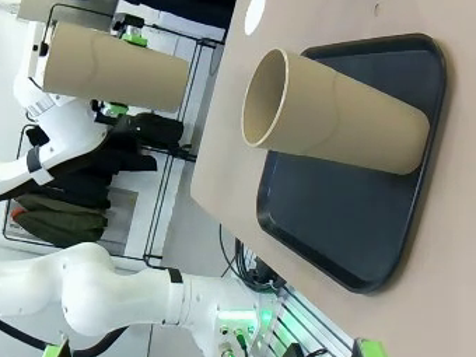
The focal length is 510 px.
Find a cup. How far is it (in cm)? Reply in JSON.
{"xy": [304, 108], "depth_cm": 38.1}
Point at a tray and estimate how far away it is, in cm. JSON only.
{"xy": [342, 216], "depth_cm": 55.2}
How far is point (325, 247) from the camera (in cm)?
57.3
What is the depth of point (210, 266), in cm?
347.0
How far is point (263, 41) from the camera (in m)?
0.89
